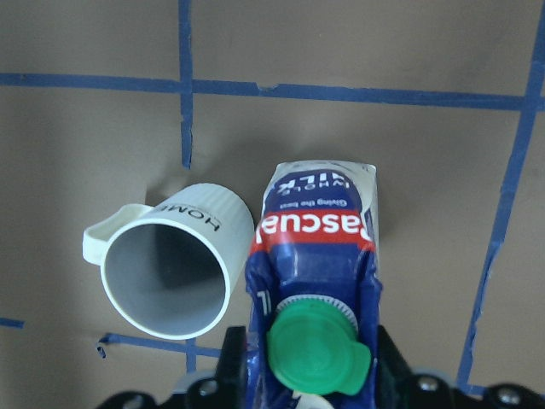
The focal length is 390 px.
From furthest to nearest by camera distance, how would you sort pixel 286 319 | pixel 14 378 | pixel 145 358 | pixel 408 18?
pixel 14 378, pixel 145 358, pixel 408 18, pixel 286 319

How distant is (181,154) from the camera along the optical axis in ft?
1.042

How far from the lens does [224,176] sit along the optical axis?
318 millimetres

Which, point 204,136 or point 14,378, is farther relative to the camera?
point 14,378

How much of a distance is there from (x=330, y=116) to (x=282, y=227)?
0.505 ft

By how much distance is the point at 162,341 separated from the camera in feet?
1.244

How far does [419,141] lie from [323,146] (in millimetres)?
69

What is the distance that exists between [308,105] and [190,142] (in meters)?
0.097

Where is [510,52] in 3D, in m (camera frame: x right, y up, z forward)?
(0.157, 0.101, 0.257)

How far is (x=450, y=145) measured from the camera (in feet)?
0.922

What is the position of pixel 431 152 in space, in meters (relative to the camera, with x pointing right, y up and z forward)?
(0.115, 0.038, 0.285)

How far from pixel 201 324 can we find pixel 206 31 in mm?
205

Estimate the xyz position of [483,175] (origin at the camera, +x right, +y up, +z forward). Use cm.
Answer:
(15.3, 2.1, 28.4)

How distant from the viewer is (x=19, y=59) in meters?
0.316

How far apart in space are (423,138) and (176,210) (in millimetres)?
180

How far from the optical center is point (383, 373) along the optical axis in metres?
0.130

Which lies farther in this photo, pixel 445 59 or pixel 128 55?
pixel 128 55

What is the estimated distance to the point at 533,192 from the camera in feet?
0.922

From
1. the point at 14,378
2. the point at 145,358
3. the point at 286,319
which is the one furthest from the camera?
the point at 14,378

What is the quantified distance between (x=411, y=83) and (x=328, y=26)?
6.9 cm

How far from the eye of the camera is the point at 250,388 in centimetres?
14.0

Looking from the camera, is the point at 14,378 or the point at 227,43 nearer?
the point at 227,43

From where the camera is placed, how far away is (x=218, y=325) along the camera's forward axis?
363mm
